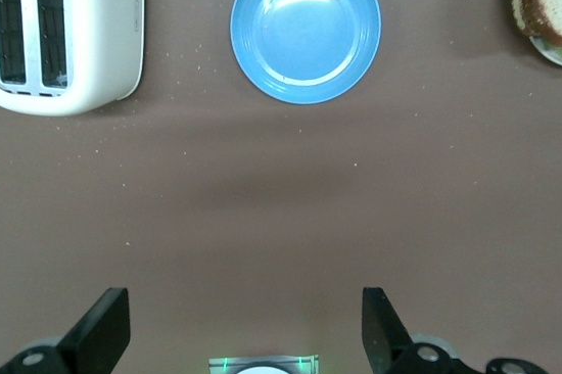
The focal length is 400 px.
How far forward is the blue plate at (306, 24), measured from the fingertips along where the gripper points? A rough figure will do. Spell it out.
three hundred eighty-eight millimetres
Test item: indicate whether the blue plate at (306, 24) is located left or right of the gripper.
right
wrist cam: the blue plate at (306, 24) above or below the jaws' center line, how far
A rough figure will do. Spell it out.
up by one hundred ninety-four millimetres
